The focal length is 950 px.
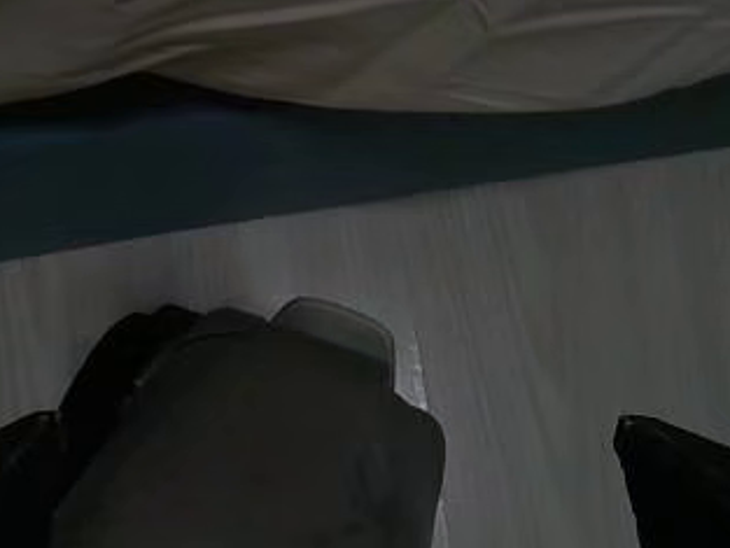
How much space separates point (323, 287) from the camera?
0.544 metres

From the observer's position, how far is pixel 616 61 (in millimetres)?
296

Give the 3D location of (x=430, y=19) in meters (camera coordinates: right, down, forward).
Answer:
(0.017, -0.068, 0.257)

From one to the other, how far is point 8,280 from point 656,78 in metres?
0.362

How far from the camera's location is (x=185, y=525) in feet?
0.408

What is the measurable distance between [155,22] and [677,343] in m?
0.423

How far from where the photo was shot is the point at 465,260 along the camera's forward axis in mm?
564

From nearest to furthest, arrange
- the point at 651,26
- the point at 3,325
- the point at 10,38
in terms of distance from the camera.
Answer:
the point at 10,38 < the point at 651,26 < the point at 3,325

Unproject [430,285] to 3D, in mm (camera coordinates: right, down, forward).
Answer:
(37, 7, 558)

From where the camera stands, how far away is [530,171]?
0.550 meters

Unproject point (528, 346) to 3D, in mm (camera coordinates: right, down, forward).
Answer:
(94, 42, 561)

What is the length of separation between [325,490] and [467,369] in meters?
0.415

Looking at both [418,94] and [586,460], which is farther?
[586,460]

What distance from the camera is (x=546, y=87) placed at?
30.8 centimetres

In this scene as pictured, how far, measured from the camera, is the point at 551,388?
0.558 meters

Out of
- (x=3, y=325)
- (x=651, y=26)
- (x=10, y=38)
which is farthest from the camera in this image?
(x=3, y=325)

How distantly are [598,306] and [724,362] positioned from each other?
0.081 meters

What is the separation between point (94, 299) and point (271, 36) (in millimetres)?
301

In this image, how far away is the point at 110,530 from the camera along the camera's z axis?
12.0 cm

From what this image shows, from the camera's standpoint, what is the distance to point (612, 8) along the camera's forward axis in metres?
0.265

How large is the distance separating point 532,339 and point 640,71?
27.8 centimetres

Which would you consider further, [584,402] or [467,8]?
[584,402]
